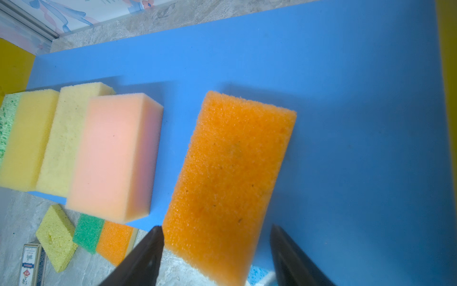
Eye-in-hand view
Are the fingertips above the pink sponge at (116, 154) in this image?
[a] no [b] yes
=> a
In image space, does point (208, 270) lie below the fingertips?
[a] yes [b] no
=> a
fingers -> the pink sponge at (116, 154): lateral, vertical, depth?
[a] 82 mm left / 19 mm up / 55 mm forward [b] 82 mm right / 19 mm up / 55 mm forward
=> a
